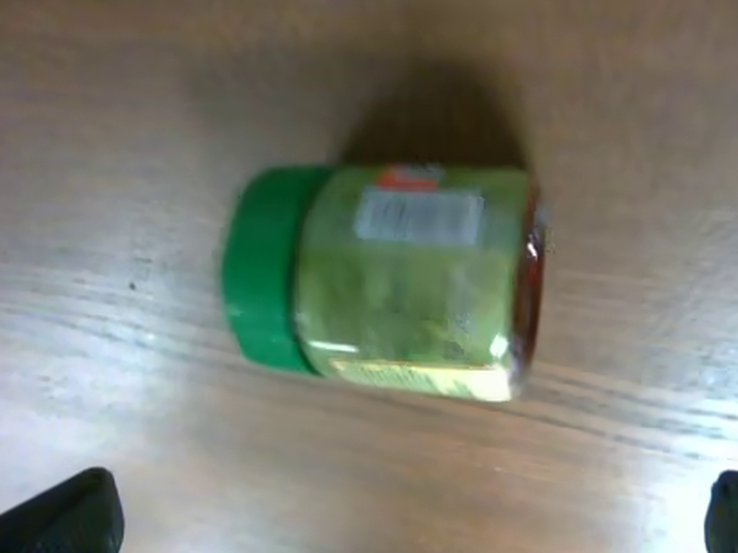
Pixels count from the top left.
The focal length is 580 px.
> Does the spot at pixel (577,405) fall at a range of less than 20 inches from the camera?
Yes
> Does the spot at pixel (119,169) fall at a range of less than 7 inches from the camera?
No
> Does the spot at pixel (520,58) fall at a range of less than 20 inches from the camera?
Yes
